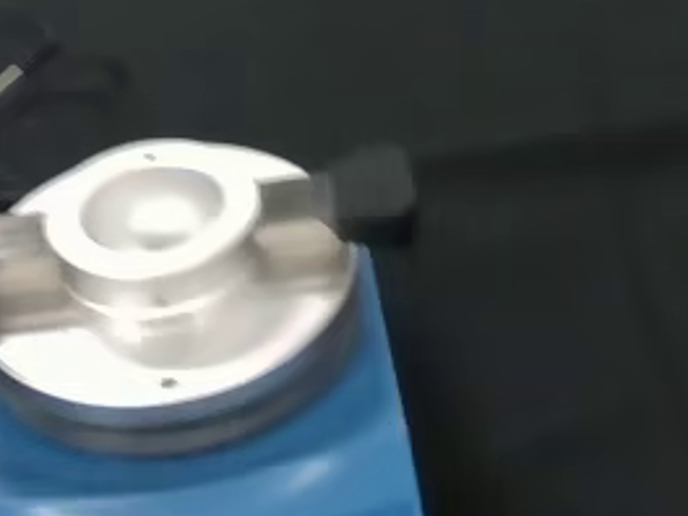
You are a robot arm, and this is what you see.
Question: What's the z-distance of the surface at (436,407) from the camera?
Options: 0.650 meters | 0.155 meters | 0.318 meters | 0.076 meters
Answer: 0.650 meters

Question: Looking at this photo, what's the depth of the surface at (611,298)?
Options: 0.364 meters | 0.691 meters
Answer: 0.691 meters

Question: how far away is the surface at (579,340) from the camera in this shot
Options: 0.420 meters | 0.672 meters
Answer: 0.672 meters

